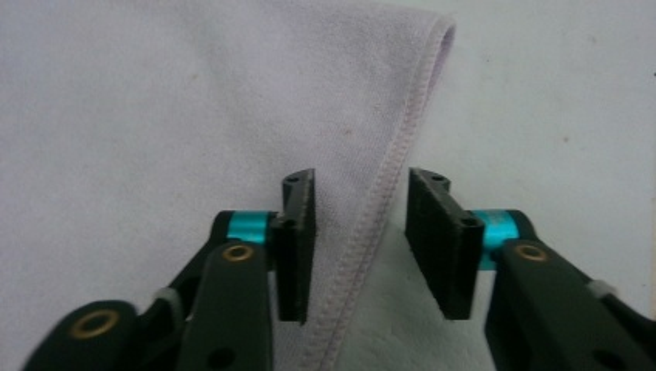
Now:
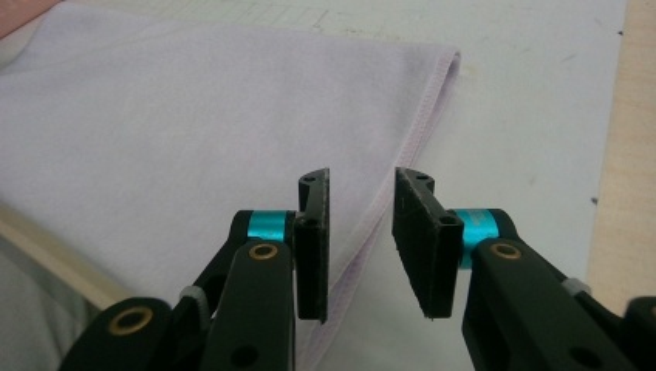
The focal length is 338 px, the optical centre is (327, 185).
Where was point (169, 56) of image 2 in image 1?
out of view
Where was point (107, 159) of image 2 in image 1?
out of view
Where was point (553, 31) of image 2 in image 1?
out of view
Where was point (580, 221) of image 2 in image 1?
out of view
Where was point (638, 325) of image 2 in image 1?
on the gripper
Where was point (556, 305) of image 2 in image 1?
on the gripper
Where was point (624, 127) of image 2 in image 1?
out of view
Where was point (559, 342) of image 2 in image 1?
on the gripper
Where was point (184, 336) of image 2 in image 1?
on the gripper
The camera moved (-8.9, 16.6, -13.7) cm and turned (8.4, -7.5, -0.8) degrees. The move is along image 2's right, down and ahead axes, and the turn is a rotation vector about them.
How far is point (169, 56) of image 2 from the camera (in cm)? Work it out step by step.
Match in image 1: out of view, so can't triangulate
Depth by eye ≈ 26.2 cm
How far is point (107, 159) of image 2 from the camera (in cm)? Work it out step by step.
Match in image 1: out of view, so can't triangulate
Depth by eye ≈ 20.8 cm
